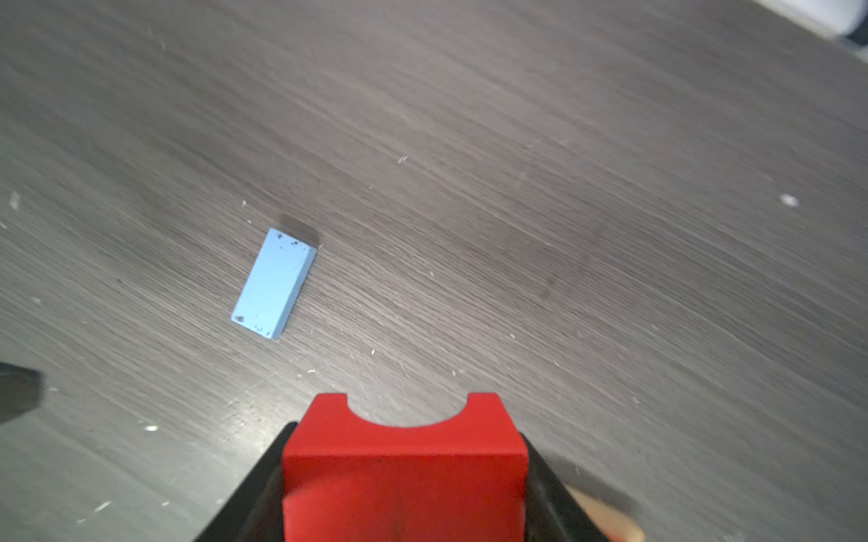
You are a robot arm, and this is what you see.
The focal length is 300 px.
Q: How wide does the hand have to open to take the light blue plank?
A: 3.3 cm
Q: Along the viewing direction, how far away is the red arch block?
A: 7.2 cm
